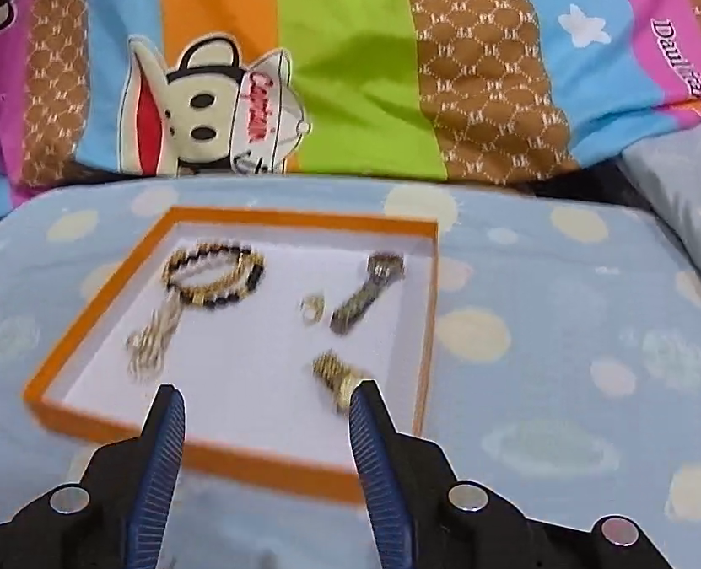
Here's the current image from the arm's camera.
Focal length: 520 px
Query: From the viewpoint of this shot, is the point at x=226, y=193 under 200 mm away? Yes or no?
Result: No
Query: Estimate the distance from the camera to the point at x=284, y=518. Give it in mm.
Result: About 224 mm
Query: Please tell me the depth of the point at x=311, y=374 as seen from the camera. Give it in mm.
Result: About 297 mm
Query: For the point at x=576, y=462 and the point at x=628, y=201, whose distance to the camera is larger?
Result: The point at x=628, y=201
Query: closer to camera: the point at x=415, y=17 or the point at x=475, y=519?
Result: The point at x=475, y=519
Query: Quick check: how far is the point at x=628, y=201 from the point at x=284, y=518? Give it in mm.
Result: About 447 mm
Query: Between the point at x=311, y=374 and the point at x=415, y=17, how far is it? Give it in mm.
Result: About 405 mm
